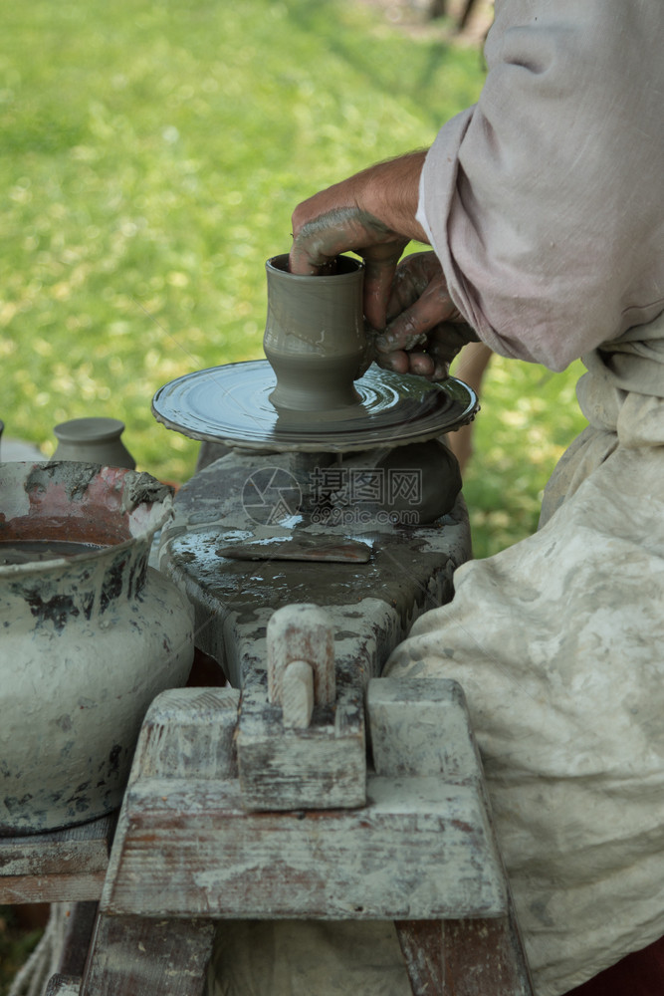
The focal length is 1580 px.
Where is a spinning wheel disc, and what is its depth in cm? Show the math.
Position in the image: (332, 431)
Opposite edges: (152, 407), (475, 410)
Size in the image = sqrt((475 - 152)^2 + (410 - 407)^2) = 323 px
Actual size: about 27.8 cm
Distance = focal length * actual size / size in the image = 1580 * 27.8 / 323 = 136.0 cm
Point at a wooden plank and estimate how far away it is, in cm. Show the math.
Position in the image: (305, 854)
Opposite edges: (116, 851), (496, 854)
Size in the image = sqrt((496 - 116)^2 + (854 - 851)^2) = 380 px
Actual size: about 23.9 cm
Distance = focal length * actual size / size in the image = 1580 * 23.9 / 380 = 99.4 cm
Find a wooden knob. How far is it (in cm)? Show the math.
Position in the image: (301, 661)
Opposite edges: (300, 605), (301, 725)
Size in the image = sqrt((301 - 300)^2 + (725 - 605)^2) = 120 px
Actual size: about 7.6 cm
Distance = focal length * actual size / size in the image = 1580 * 7.6 / 120 = 100.1 cm
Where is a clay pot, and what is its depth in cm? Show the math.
Position in the image: (315, 337)
Opposite edges: (315, 277), (317, 410)
Size in the image = sqrt((317 - 315)^2 + (410 - 277)^2) = 133 px
Actual size: about 11.4 cm
Distance = focal length * actual size / size in the image = 1580 * 11.4 / 133 = 135.4 cm
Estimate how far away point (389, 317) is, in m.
1.428
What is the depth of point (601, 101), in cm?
107.4
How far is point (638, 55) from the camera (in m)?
1.076
